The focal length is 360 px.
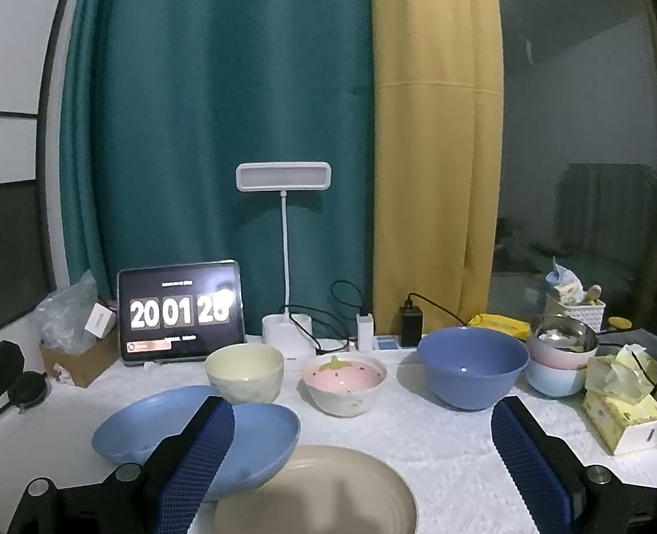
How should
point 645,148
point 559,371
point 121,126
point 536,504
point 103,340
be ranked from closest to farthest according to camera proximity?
point 536,504 < point 559,371 < point 103,340 < point 121,126 < point 645,148

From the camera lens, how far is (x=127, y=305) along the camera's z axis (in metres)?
0.594

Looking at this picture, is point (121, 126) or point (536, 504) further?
point (121, 126)

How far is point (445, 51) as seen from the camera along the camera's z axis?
485 mm

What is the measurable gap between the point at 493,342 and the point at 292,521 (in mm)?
398

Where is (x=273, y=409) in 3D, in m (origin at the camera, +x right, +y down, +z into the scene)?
(-0.069, 0.169, 0.404)

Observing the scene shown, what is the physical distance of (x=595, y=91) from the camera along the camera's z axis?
0.823 m

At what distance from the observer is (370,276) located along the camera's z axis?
0.708 m

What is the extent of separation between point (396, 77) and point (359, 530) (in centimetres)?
62.3

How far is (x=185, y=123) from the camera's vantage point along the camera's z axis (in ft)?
2.041

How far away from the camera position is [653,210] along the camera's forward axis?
0.922 meters

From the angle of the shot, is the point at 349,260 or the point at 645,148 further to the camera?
the point at 645,148

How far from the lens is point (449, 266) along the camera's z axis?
2.036 ft

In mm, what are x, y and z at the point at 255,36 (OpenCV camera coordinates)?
(-144, -428, 557)

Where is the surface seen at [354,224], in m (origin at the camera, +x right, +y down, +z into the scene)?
(0.049, -0.080, 0.672)

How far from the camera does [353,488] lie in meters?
0.328

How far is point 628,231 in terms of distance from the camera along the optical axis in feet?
3.152

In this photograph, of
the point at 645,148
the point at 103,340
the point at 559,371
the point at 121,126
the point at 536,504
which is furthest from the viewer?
the point at 645,148

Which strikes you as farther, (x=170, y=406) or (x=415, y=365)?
(x=415, y=365)

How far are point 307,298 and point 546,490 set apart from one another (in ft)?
2.031

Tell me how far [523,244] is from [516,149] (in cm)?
26.4

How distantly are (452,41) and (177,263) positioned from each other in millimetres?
656

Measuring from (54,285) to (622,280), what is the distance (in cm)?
172.4
